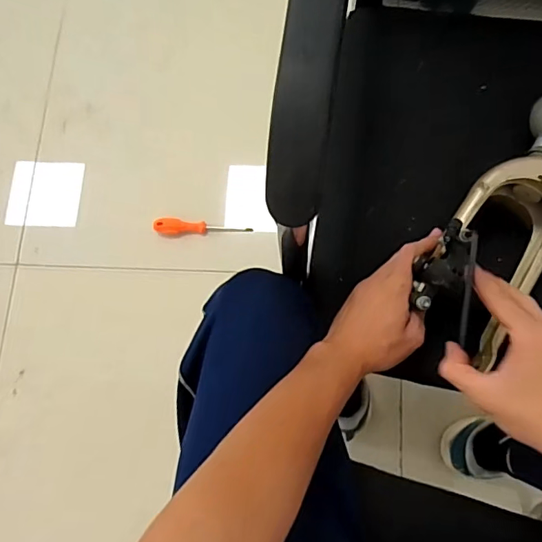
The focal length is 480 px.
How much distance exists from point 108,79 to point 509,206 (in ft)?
3.176

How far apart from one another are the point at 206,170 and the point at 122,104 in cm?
24.3

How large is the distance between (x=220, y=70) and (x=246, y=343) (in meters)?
0.868

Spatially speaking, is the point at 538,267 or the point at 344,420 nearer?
the point at 538,267

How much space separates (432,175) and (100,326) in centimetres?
78.3

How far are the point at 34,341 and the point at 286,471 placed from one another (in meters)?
0.859

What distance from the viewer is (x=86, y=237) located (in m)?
1.092

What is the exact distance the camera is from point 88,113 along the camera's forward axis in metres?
1.126

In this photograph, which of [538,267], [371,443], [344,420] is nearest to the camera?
[538,267]

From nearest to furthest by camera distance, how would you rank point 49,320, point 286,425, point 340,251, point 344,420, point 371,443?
point 286,425, point 340,251, point 344,420, point 371,443, point 49,320

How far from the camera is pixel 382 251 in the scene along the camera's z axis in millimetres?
520

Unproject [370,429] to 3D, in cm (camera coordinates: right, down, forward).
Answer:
(18.7, 29.3, 91.4)

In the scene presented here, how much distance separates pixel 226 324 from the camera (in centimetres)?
48.1

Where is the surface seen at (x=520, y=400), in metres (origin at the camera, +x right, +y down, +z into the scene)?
(0.183, 0.095, 0.352)

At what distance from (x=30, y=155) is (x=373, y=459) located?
0.973 metres

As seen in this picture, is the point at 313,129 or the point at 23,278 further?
the point at 23,278

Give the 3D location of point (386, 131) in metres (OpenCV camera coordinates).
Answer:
(0.133, -0.160, 0.540)

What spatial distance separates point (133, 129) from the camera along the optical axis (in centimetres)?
113.3

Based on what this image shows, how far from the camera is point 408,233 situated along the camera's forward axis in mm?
520

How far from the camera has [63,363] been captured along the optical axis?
1.037m

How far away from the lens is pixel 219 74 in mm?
1143

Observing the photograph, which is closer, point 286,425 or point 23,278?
point 286,425

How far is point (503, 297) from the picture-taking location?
378 millimetres
